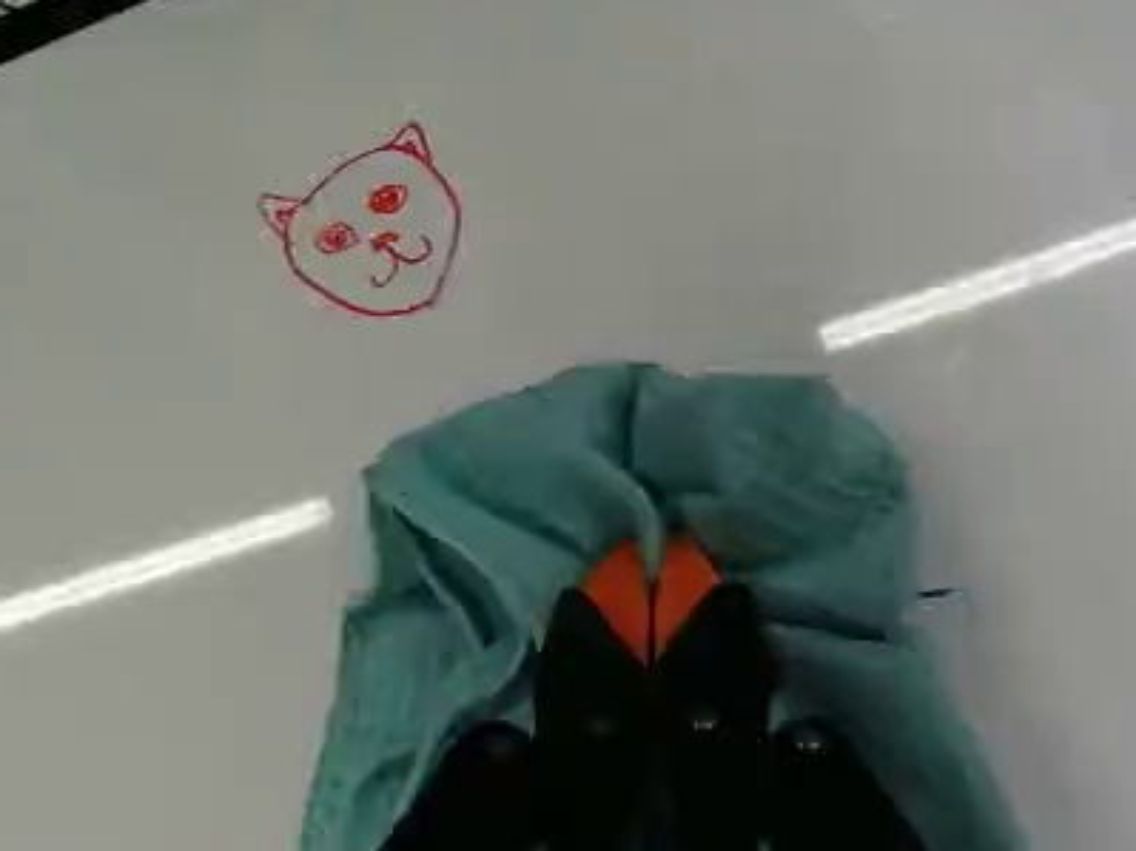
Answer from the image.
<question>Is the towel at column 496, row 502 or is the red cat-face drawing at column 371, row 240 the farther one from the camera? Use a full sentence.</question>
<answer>Of the towel at column 496, row 502 and the red cat-face drawing at column 371, row 240, the camera is farther from the red cat-face drawing.</answer>
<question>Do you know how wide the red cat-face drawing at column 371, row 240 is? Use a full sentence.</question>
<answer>For the red cat-face drawing at column 371, row 240, the width is 7.2 centimeters.</answer>
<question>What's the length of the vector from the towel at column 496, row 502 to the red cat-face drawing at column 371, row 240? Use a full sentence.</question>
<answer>The real-world distance between the towel at column 496, row 502 and the red cat-face drawing at column 371, row 240 is approximately 14.8 centimeters.</answer>
